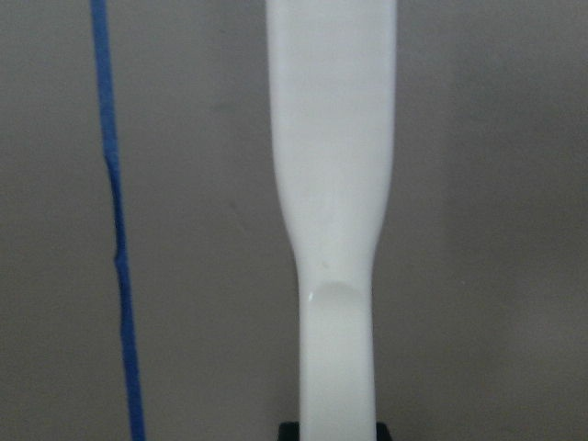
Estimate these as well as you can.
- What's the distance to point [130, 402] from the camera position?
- around 0.272 metres
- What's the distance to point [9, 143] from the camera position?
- around 0.262 metres
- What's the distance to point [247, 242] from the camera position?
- around 0.249 metres
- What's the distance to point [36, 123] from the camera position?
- around 0.258 metres
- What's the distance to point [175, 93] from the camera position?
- around 0.244 metres
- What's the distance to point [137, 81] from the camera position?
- around 0.247 metres
